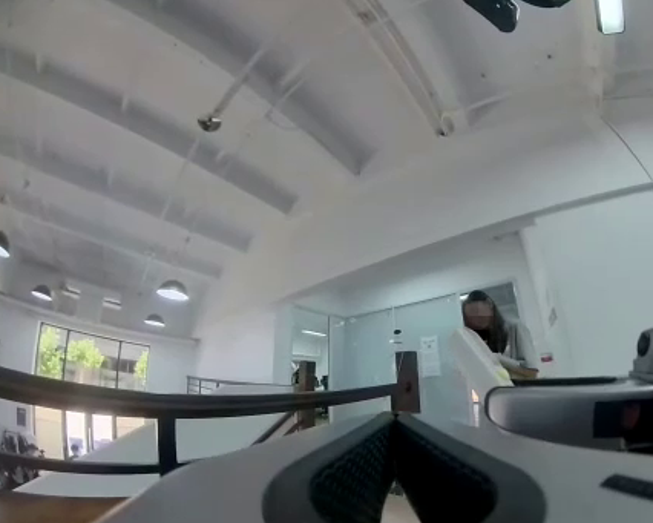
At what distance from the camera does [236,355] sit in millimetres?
4128

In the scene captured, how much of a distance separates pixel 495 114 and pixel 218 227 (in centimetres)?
447.4

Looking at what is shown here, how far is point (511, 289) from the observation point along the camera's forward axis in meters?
2.72

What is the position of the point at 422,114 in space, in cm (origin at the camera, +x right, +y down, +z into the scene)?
(82.0, -143.9, 195.1)

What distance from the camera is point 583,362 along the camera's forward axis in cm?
76.9

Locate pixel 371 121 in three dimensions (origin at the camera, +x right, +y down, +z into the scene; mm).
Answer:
(424, -1547, 2402)

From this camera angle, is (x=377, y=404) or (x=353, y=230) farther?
(x=377, y=404)

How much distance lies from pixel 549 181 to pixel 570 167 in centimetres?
22.7

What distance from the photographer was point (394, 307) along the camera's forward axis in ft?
13.00

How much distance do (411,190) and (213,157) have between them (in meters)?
2.58

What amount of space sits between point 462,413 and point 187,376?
6.09m

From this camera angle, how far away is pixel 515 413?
80mm

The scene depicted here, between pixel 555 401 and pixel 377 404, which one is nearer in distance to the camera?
pixel 555 401

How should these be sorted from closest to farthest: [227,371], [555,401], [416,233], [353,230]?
[555,401] < [416,233] < [353,230] < [227,371]

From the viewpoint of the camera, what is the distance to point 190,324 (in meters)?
5.80

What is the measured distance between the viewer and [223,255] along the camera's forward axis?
4921 mm

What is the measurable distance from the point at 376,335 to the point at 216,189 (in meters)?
3.58

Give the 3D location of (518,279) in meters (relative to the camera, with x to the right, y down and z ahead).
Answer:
(2.728, 0.171, 2.594)

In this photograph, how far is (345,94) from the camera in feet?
7.16

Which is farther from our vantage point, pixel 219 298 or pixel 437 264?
pixel 219 298

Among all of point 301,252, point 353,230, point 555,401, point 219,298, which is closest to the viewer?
point 555,401

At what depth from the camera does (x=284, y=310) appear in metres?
3.81

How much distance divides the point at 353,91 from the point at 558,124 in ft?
6.33
